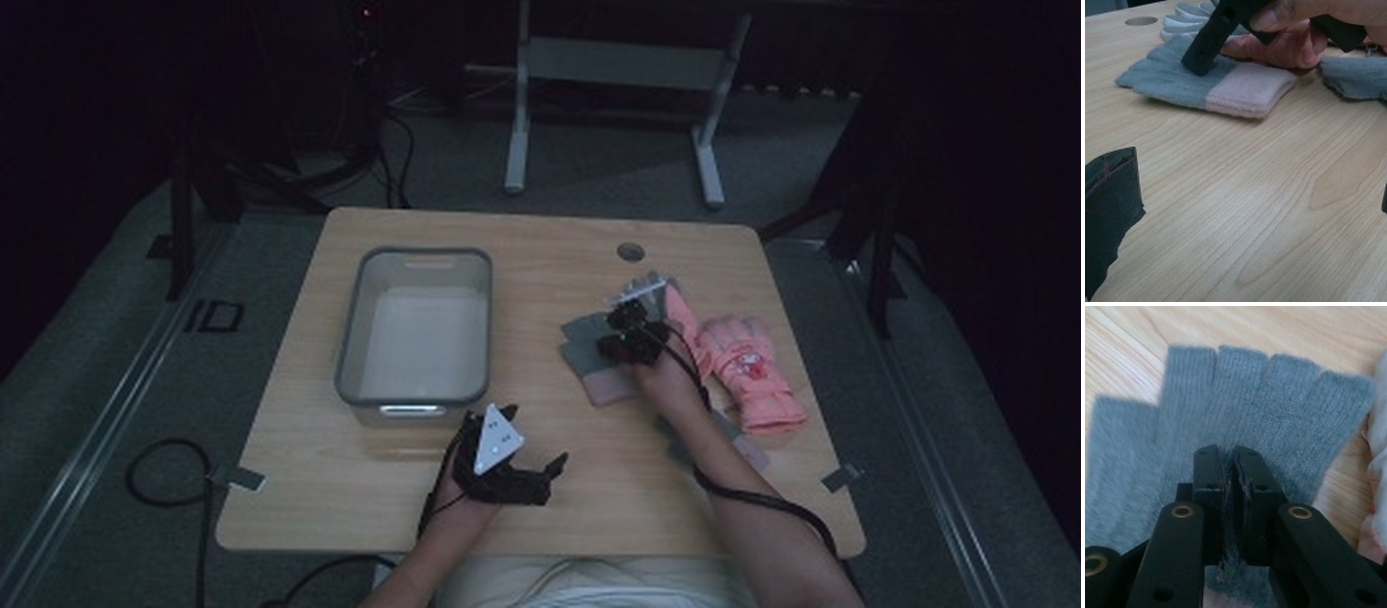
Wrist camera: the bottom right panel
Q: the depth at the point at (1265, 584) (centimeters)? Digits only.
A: 8.5
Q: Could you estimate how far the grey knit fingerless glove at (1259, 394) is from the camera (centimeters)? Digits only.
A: 10.5
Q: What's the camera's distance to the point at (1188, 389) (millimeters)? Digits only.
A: 105
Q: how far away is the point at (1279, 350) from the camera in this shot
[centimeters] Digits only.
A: 14.9
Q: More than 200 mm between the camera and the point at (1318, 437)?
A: No.
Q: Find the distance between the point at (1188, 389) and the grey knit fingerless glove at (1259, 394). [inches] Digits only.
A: 1.1
